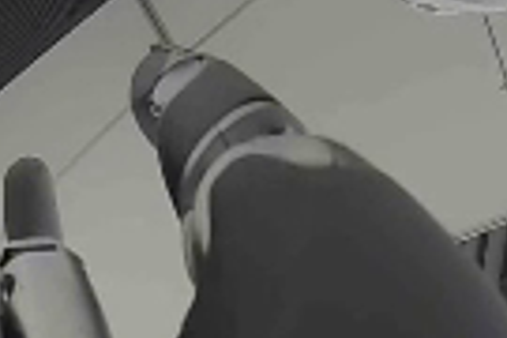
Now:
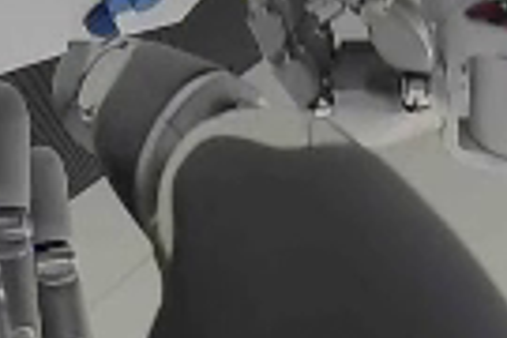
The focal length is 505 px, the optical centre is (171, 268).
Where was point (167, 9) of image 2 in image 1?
out of view
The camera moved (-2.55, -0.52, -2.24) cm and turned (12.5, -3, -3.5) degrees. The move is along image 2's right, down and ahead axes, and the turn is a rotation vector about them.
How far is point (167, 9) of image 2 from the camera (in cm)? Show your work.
Same point in image 1: out of view, so can't triangulate
Depth: about 43.8 cm
